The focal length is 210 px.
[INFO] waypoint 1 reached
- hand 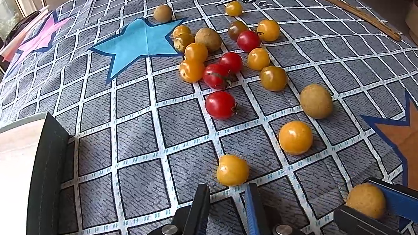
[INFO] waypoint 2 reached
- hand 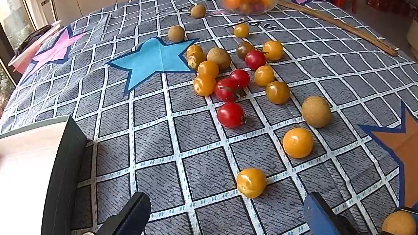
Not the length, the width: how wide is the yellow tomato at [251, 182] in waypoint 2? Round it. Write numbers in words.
two centimetres
